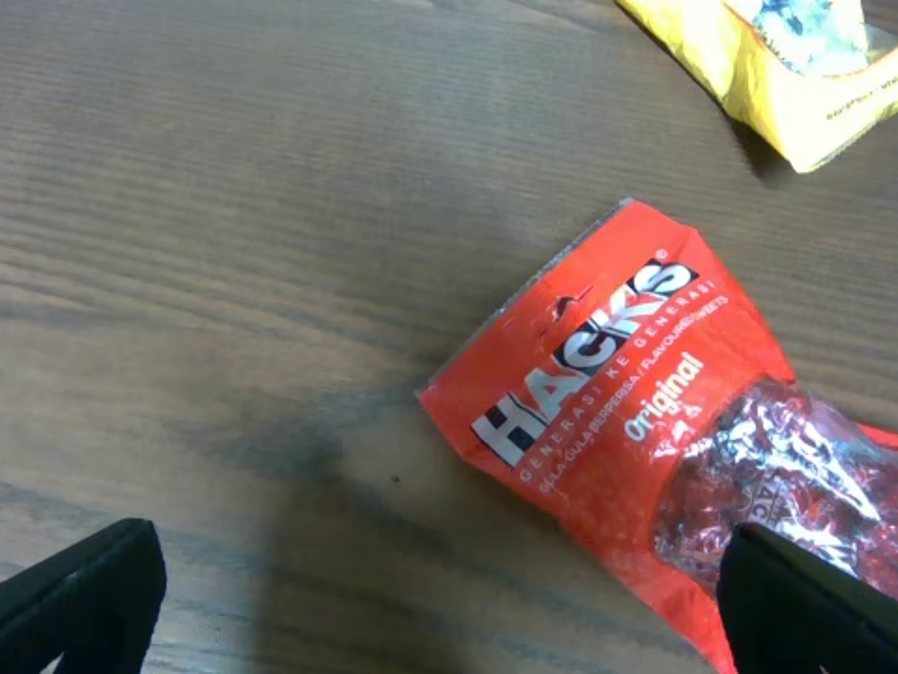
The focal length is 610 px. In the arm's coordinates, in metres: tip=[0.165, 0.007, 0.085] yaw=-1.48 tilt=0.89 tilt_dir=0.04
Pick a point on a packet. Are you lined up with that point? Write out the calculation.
Packet: pixel (616, 399)
Going straight down, the gripper lands at: (412, 584)
Offset right in the picture ≈ 0.058 m
Offset up in the picture ≈ 0.050 m
Picture right, in the arm's axes = (cos(yaw), sin(yaw)) = (cos(-1.48), sin(-1.48)) = (0.091, -0.996)
Picture up, in the arm's axes = (-sin(yaw), cos(yaw)) = (0.996, 0.091)
Move = offset right * picture right + offset up * picture up = 0.058 * (0.091, -0.996) + 0.050 * (0.996, 0.091) = (0.055, -0.053) m
New position = tip + move = (0.165, 0.007) + (0.055, -0.053) = (0.220, -0.046) m
Length of the move = sqrt(0.055^2 + (-0.053)^2) = 0.076 m
Lined up (within 0.02 m)? 0.076 >= 0.02, so no
